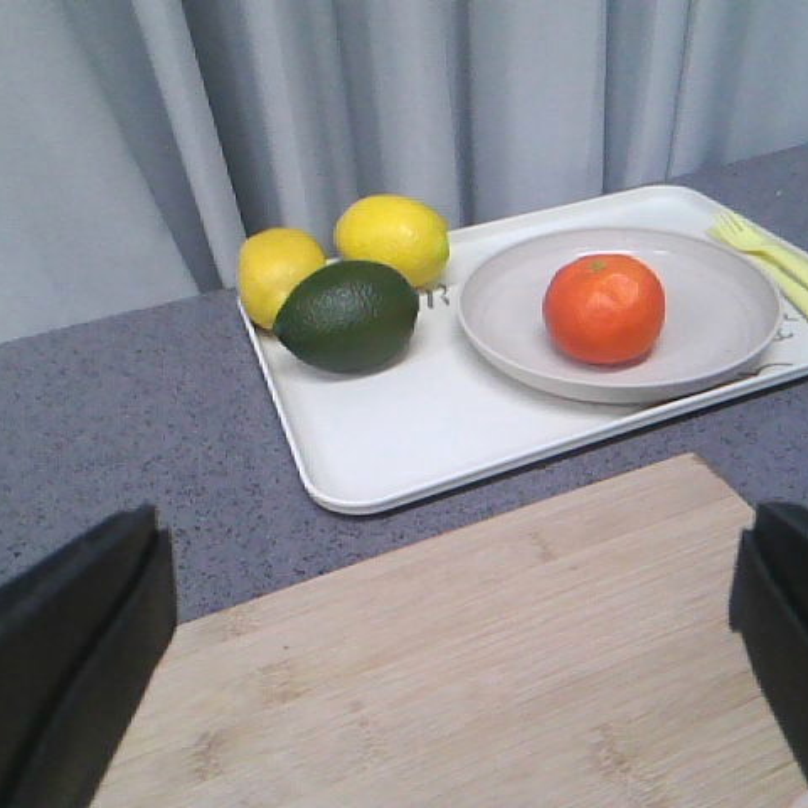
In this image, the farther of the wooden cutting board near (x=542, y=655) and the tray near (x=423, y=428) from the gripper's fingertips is the tray.
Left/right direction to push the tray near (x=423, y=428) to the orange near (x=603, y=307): right.
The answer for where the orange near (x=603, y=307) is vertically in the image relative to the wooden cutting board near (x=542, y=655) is up.
